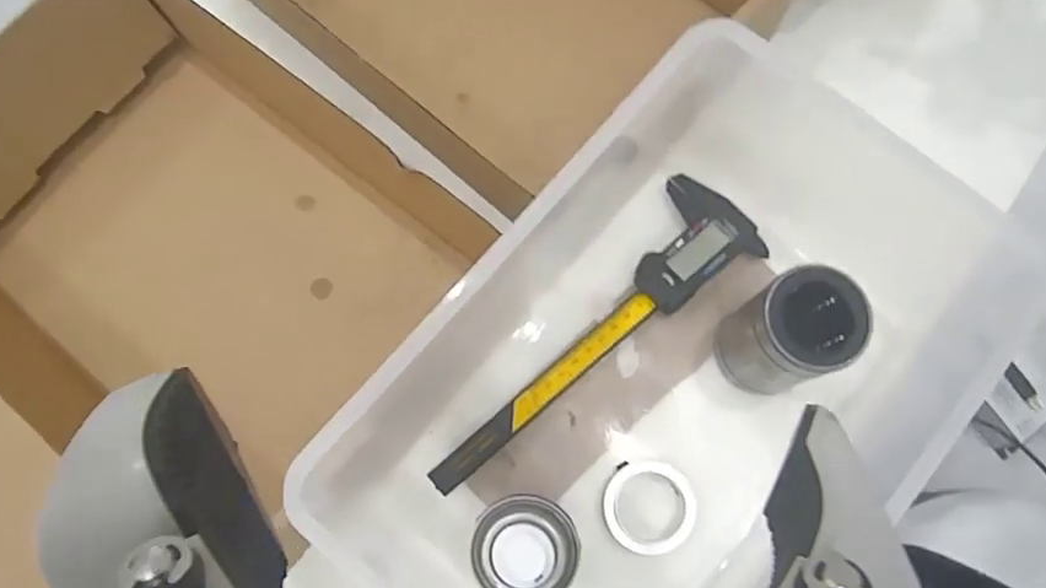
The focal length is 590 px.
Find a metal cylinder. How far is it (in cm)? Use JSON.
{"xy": [812, 323], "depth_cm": 26.7}
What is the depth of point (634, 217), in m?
0.35
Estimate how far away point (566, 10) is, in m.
0.38
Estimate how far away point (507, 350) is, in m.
0.34
